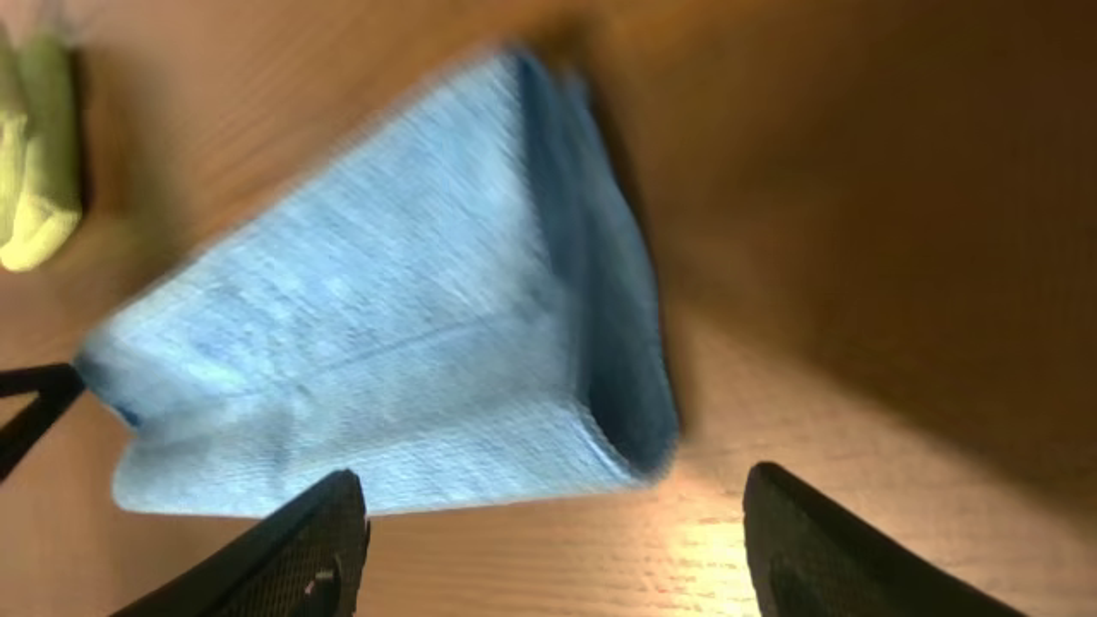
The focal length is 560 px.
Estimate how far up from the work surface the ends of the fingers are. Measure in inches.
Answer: I'd estimate 2.1 inches.
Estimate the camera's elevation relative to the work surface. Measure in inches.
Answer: It's 5.1 inches up.
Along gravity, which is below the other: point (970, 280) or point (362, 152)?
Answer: It's point (970, 280).
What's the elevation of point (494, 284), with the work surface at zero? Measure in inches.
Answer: Its height is 0.7 inches.
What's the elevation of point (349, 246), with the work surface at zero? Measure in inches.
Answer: It's 0.8 inches up.
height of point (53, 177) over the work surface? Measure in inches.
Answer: It's 0.7 inches up.
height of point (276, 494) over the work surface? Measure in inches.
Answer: Its height is 0.8 inches.
